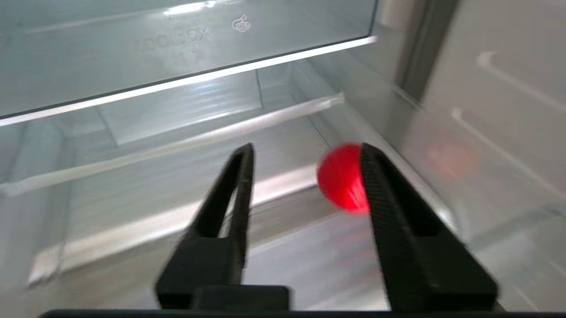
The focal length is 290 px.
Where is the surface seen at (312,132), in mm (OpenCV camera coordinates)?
(45, -44, 468)

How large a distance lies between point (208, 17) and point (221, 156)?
0.192m

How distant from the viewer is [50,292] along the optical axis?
0.359 m

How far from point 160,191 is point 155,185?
0.036 feet

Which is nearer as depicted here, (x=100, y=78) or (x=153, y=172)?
(x=100, y=78)

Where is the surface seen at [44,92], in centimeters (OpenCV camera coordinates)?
(-23.0, -6.4, 27.4)

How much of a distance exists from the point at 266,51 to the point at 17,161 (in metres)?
0.356

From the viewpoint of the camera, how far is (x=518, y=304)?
0.858 ft

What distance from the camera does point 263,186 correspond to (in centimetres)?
41.3

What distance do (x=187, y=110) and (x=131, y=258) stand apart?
9.36 inches

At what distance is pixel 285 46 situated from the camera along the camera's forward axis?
1.064 feet

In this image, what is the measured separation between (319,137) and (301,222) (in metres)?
0.140

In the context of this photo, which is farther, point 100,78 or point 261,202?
point 261,202

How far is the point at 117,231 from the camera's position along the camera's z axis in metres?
0.373

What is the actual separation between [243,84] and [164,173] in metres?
0.207

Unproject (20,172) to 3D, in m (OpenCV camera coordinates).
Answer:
(-0.339, 0.018, 0.366)

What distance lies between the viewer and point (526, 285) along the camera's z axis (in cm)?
24.7

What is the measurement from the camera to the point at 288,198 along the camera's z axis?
440mm

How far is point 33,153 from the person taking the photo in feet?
1.291

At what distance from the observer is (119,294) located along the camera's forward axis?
35.6 cm

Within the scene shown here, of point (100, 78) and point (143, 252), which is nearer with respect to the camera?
point (100, 78)
